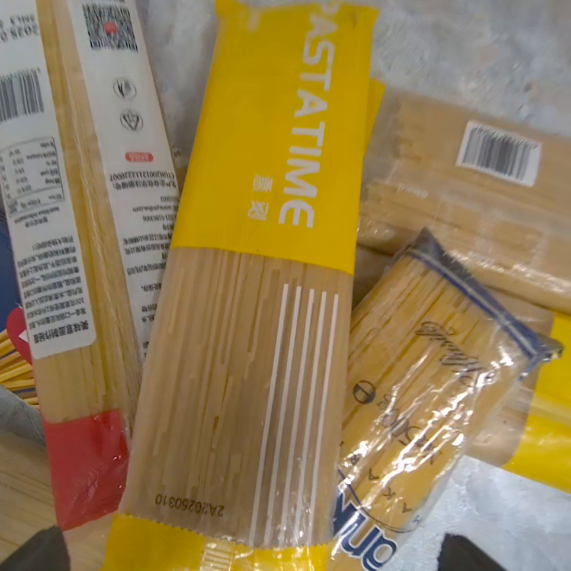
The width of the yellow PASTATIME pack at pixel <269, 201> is 3in.
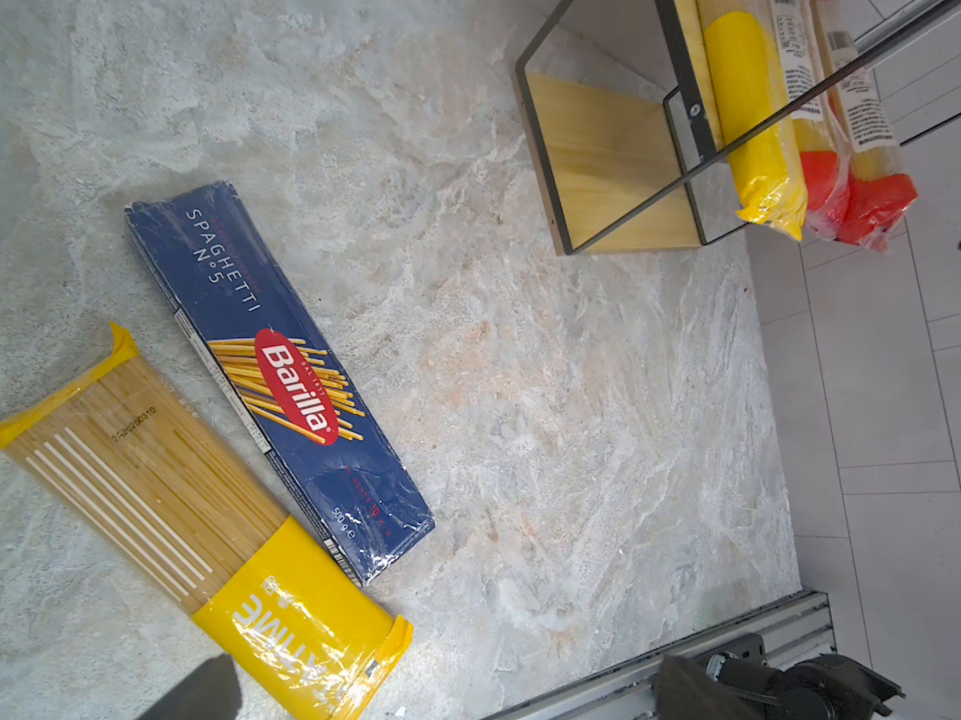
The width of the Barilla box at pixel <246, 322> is 3in.
